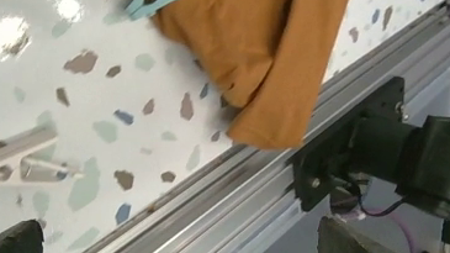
(1) If the image were mistakenly rotated a full 360 degrees, which side of centre would the clip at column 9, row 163 land on, left or right?
Solution: left
(2) For someone behind the camera facing the same way, is the clip on their left-hand side?
Solution: yes
